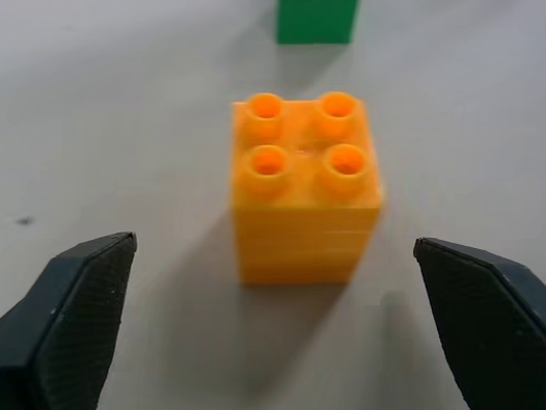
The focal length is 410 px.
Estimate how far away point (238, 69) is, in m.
0.169
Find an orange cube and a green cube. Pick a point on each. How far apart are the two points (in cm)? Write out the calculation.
Orange cube: at (304, 189), depth ≈ 8.8 cm
Green cube: at (321, 8), depth ≈ 16.3 cm
Offset in the image plane ≈ 8.1 cm
Depth offset = 16.3 − 8.8 = 7.5 cm
Straight-line distance = √(offset in the image plane² + depth offset²) = √(8.1² + 7.5²) = 11.0 cm
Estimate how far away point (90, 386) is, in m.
0.072
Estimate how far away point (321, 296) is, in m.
0.110
